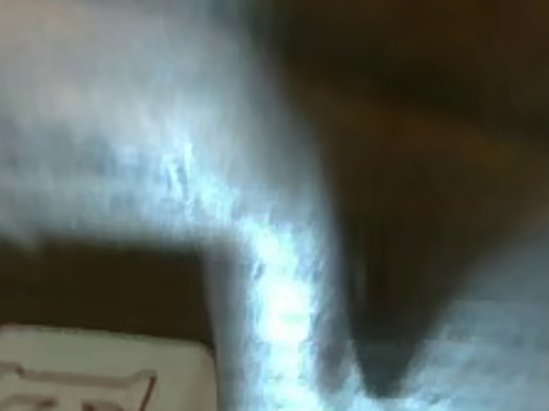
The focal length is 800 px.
**Question:** How far into the scene is the spot at <38, 8>, counting from the camera? Answer in inches. Roughly is fine. Write numbers in words.
**Answer:** three inches

**Question:** Does the spot at <249, 279> fall at a range of less than 7.7 inches from the camera?
**Answer:** yep

**Question:** Guess how far the spot at <136, 139> is from the lens. Answer in inches. Roughly is fine. Write numbers in words.
**Answer:** four inches

**Question:** I'd like the distance from the camera to the spot at <528, 237>. Answer in inches. Roughly is fine. Write numbers in words.
**Answer:** three inches

**Question:** Tell me how far it is between the spot at <249, 279> and the spot at <434, 161>. Answer in inches. Roughly is fine. Write numbers in words.
**Answer:** one inch

